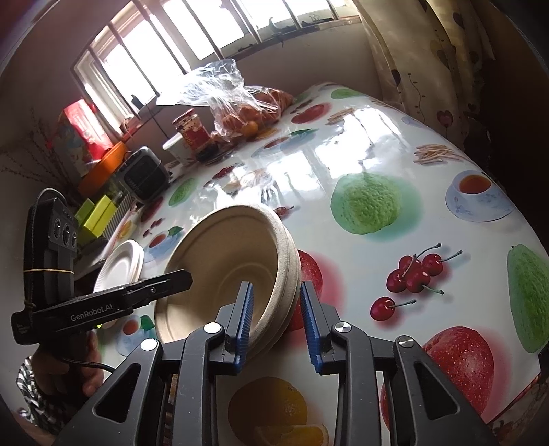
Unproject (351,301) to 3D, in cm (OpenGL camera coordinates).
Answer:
(5.8, -5.2, -14.5)

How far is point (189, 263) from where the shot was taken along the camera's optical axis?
0.185 metres

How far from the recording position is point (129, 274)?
0.272 metres

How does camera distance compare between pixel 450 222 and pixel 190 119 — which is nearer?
pixel 450 222

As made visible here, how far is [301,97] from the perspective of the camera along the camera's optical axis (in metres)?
0.521

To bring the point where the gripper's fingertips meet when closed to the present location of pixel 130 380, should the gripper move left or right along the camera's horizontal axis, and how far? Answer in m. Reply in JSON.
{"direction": "left", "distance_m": 0.051}

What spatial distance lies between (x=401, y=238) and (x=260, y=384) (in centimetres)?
16.2

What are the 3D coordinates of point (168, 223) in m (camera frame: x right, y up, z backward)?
(-0.199, 0.018, -0.365)

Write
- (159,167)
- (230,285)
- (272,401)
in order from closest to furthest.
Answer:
(272,401)
(230,285)
(159,167)

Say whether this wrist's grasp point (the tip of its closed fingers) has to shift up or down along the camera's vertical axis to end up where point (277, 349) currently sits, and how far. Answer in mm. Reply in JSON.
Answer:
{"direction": "down", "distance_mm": 54}

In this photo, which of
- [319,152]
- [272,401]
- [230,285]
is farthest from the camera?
[319,152]

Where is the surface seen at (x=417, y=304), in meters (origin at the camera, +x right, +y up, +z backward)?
(0.101, -0.050, -0.118)

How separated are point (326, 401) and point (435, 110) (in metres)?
0.562

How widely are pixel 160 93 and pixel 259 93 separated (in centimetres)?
46.2

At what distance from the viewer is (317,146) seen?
1.004 ft

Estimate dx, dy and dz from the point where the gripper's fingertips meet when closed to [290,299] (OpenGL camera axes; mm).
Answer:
(8, 0, 18)

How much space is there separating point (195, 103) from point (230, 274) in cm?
49.9

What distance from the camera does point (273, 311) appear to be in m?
0.104

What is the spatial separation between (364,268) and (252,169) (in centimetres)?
25.6

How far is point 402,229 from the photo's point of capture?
15.8 centimetres

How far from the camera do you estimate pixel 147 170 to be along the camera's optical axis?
1.530 ft

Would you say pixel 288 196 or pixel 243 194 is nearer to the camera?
pixel 288 196

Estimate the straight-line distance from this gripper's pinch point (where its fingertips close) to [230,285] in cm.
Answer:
7.0

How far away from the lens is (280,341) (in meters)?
0.149

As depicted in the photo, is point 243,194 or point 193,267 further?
point 243,194

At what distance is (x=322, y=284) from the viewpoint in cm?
16.6

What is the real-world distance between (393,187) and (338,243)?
0.084m
